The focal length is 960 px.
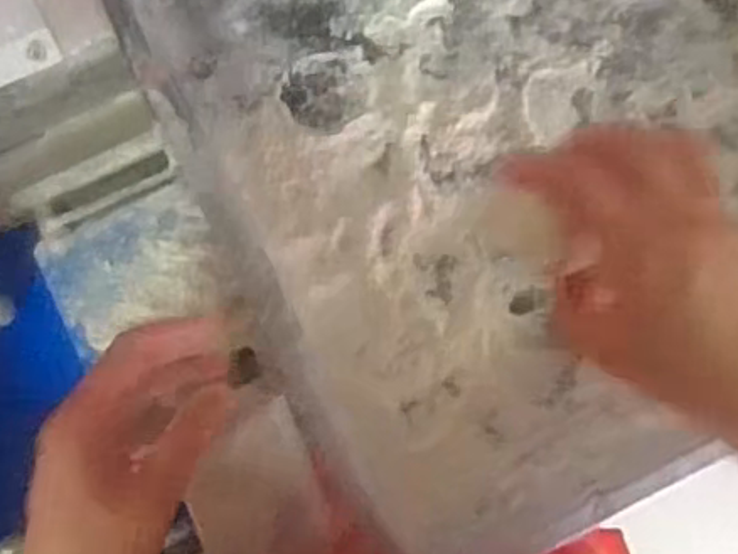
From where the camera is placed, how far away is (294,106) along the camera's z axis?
1.784ft

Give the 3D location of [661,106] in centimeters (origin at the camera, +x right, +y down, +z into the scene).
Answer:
(16.3, -9.7, 55.8)

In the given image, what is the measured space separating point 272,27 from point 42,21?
5.47 inches

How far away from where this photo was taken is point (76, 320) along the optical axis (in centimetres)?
54.2

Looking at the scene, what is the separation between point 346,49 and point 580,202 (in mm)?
194

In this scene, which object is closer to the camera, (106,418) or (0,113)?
(106,418)

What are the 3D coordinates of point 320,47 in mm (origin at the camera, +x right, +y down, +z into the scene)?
(-28, -133, 548)

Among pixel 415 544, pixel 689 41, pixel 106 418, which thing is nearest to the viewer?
pixel 106 418

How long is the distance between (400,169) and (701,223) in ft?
0.636

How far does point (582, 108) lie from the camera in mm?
556

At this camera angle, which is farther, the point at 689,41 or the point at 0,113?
the point at 689,41

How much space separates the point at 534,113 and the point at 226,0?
0.615 feet

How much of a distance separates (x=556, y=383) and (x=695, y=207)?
17.1 cm

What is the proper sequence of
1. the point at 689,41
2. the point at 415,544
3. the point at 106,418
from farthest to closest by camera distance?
1. the point at 689,41
2. the point at 415,544
3. the point at 106,418

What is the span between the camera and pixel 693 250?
0.383m

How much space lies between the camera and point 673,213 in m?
0.386

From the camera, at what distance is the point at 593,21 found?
56.2 centimetres

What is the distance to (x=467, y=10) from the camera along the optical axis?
0.557 metres

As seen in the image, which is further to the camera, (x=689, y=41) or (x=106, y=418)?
(x=689, y=41)

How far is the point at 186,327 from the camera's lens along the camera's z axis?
1.369 feet

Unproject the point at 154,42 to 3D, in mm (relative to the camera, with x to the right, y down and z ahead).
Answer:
(-121, -132, 524)

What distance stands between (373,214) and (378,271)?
32mm

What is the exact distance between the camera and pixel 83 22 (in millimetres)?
471
